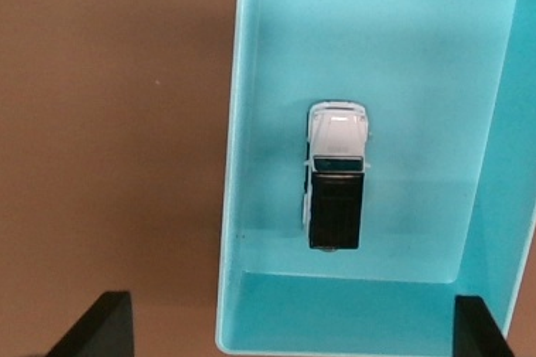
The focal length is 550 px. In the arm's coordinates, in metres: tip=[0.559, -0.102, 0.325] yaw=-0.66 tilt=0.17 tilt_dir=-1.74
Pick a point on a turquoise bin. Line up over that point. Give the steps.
Turquoise bin: at (454, 54)
Where the gripper would land: (287, 80)
Error right in the picture: about 0.147 m
Error up in the picture: about 0.019 m
Picture right, in the arm's axes = (cos(yaw), sin(yaw)) = (cos(-0.66), sin(-0.66)) = (0.790, -0.613)
Picture up, in the arm's axes = (-sin(yaw), cos(yaw)) = (0.613, 0.790)
Move = error right * picture right + error up * picture up = 0.147 * (0.790, -0.613) + 0.019 * (0.613, 0.790) = (0.128, -0.075) m
Goal = tip + move = (0.559, -0.102) + (0.128, -0.075) = (0.687, -0.177) m
Length of the move = sqrt(0.128^2 + (-0.075)^2) = 0.148 m
Lined up to begin with (within 0.02 m)? 0.148 >= 0.02, so no
